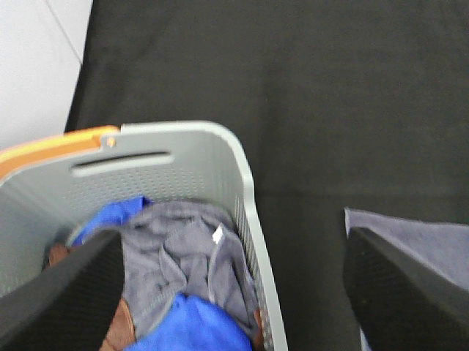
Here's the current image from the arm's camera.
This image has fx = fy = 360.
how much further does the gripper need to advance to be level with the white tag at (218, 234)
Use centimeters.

About 28.6 cm, forward only.

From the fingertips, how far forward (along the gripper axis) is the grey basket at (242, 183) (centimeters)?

That'd be 21.8 cm.

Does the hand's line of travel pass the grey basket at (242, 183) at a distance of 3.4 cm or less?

No

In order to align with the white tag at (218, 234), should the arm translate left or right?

The answer is left.

